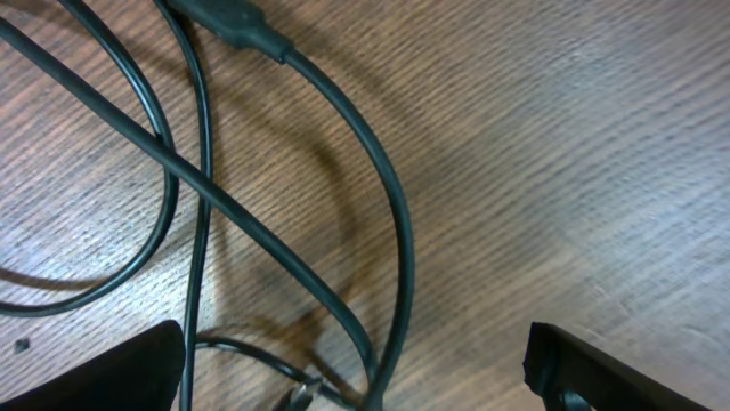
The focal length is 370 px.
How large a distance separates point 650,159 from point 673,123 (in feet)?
0.039

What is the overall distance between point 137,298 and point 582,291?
0.459 feet

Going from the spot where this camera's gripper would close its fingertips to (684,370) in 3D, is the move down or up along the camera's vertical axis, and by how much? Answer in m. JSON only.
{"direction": "down", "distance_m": 0.020}

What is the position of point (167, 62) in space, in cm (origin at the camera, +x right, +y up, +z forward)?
(-5.5, 4.0, 10.4)

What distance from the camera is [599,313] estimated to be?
0.386 ft

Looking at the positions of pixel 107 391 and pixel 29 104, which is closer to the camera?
pixel 107 391

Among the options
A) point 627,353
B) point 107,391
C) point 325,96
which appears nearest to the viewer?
point 107,391

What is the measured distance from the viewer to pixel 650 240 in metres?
0.114

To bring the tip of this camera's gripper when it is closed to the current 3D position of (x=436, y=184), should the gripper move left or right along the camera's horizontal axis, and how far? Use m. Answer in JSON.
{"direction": "right", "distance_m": 0.023}

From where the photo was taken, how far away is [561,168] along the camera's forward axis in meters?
0.111

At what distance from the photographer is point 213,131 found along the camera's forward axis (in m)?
0.107

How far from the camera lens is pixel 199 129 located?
0.351 ft

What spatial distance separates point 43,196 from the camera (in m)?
0.109

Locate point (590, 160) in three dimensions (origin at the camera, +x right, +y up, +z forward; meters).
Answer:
(0.069, 0.013, 0.110)

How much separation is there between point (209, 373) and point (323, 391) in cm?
3.7

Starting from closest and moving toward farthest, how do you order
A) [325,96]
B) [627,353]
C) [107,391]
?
[107,391] < [325,96] < [627,353]

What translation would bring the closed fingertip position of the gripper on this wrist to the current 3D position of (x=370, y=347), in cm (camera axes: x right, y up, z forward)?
(0.3, -1.0, 2.0)

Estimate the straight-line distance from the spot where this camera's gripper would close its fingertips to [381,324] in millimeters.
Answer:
23

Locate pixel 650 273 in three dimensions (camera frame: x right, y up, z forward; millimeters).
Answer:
(92, -22, 116)

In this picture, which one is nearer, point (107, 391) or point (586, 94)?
point (107, 391)

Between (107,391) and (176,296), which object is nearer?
(107,391)

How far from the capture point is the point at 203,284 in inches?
4.49

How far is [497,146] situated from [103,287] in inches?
4.99

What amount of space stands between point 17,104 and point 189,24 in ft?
0.181

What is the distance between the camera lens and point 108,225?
11.1 centimetres

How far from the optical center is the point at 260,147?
108mm

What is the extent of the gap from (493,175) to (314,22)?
6.8 cm
